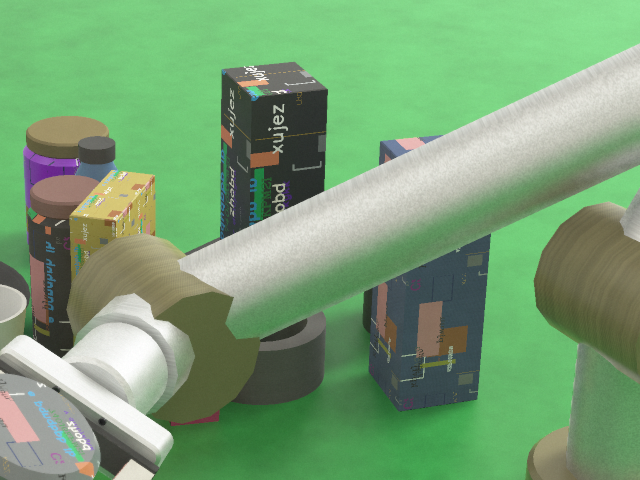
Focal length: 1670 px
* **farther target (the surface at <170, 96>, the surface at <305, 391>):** surface at <170, 96>
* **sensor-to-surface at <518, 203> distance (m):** 1.11
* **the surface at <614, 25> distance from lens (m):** 2.26
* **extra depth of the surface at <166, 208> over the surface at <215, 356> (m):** 0.52
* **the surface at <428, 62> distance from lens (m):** 2.09
